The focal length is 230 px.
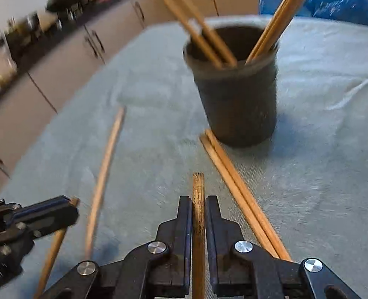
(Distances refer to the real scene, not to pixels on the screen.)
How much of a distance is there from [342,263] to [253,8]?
146.9cm

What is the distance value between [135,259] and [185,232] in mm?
24

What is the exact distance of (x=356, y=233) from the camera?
13.1 centimetres

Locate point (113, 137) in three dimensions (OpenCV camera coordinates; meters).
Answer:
(-0.093, -0.015, 0.293)

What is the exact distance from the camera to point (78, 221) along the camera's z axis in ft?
0.74

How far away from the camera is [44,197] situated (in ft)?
0.88

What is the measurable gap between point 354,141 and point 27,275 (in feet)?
1.29

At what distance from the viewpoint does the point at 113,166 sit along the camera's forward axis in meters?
0.26

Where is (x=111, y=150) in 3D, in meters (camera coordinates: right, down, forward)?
(-0.092, 0.001, 0.279)

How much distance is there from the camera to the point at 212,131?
9.31 inches

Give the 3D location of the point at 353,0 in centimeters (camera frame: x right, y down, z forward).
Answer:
(37.7, -33.2, 31.7)

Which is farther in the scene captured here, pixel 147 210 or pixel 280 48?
pixel 280 48

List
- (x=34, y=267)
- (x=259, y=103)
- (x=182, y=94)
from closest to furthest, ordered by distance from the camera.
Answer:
1. (x=259, y=103)
2. (x=34, y=267)
3. (x=182, y=94)

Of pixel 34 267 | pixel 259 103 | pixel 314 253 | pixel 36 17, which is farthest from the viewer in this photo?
pixel 36 17

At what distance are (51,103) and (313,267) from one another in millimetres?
1127

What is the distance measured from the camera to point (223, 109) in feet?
0.62

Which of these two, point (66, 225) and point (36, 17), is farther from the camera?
point (36, 17)

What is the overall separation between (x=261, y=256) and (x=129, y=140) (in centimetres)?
23.7

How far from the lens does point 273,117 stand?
204 millimetres

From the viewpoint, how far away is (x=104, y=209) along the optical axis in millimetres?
226

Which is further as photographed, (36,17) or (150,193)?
(36,17)

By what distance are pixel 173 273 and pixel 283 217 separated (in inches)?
5.01

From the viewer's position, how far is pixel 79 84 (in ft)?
3.41
